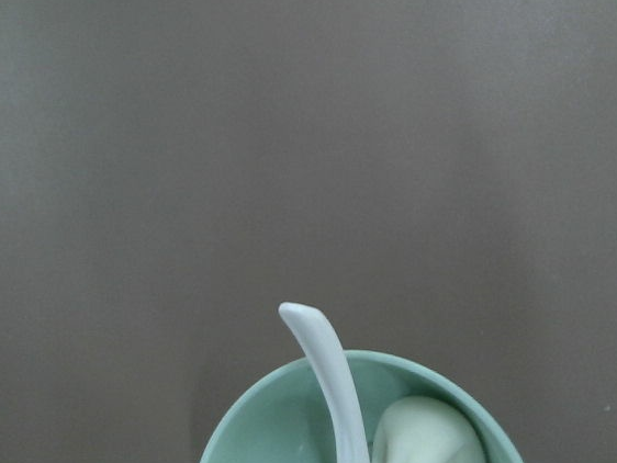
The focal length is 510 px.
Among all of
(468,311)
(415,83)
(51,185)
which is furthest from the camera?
(51,185)

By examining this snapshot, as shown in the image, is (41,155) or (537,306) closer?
(537,306)

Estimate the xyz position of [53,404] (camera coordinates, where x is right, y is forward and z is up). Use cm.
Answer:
(-14.2, 28.5, -9.6)

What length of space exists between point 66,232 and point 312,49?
177 millimetres

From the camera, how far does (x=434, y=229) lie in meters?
0.252

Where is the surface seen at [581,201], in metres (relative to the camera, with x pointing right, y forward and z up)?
(0.129, 0.238, 0.014)

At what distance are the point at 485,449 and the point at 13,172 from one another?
0.303m

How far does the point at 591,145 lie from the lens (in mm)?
241

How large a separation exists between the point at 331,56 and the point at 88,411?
0.773 ft

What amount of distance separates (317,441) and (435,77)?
0.190 metres

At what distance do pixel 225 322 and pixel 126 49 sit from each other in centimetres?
17.6

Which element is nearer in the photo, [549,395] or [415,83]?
[549,395]

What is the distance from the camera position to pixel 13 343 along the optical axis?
297 millimetres

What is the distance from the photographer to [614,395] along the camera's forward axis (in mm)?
222

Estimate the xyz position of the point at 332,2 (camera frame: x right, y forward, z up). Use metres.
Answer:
(0.013, 0.283, 0.128)

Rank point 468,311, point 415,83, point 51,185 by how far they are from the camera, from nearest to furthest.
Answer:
1. point 468,311
2. point 415,83
3. point 51,185

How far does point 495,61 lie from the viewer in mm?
257

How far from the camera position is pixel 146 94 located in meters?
0.302

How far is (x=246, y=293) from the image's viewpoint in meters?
0.269

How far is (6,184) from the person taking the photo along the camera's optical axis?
1.034 feet

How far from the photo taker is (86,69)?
0.314m

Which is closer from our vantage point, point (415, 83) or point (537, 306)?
point (537, 306)

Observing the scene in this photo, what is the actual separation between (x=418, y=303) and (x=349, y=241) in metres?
0.046
